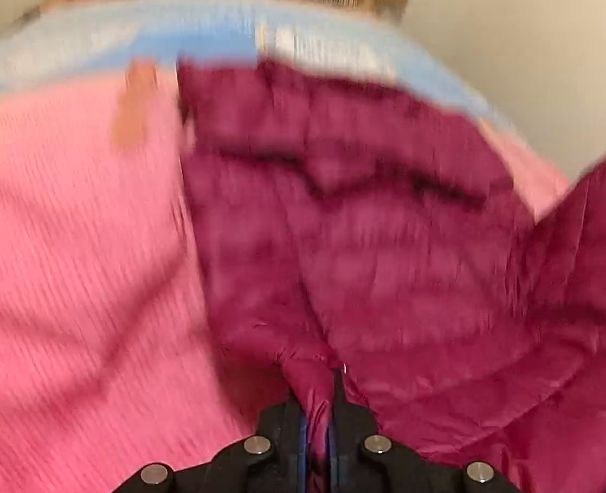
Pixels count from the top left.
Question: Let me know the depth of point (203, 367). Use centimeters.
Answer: 21.2 centimeters

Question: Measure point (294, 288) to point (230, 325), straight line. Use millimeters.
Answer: 52 millimeters

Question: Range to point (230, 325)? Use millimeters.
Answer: 179 millimeters

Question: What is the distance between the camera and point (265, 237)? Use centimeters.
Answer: 23.2 centimeters

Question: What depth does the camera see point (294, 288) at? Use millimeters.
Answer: 215 millimeters

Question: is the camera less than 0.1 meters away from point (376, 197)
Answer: No

